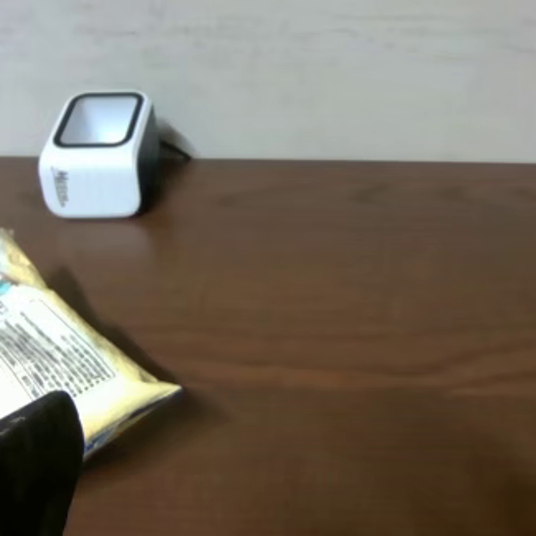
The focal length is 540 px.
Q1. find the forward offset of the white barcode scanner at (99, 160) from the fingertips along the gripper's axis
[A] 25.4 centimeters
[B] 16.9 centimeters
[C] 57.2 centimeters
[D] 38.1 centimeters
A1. [D]

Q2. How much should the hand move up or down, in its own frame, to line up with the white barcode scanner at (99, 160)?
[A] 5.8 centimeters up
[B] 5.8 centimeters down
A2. [B]

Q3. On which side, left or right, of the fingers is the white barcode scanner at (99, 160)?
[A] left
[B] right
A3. [A]

